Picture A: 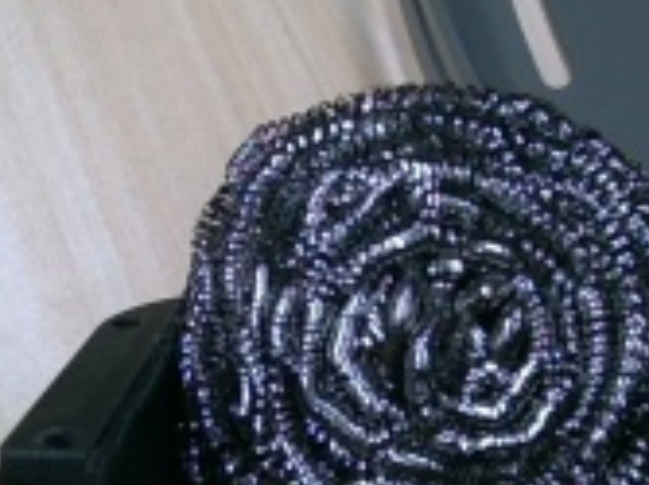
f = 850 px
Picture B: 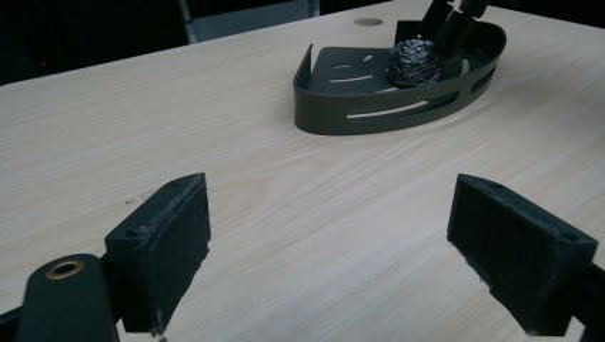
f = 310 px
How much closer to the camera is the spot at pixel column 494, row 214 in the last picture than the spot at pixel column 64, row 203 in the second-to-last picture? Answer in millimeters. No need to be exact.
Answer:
132mm
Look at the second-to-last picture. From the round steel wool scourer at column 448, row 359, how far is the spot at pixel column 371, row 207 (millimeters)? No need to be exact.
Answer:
About 14mm
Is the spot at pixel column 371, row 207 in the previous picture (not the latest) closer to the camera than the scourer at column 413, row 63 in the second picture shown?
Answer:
Yes
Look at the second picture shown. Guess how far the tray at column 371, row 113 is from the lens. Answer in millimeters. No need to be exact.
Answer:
About 284mm
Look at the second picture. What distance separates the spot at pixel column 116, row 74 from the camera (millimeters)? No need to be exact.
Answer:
About 402mm
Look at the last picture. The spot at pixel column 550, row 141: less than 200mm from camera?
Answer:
No
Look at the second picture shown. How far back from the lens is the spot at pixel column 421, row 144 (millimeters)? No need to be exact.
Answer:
About 268mm
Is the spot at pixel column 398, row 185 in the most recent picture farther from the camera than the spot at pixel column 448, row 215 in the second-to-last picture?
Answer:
Yes
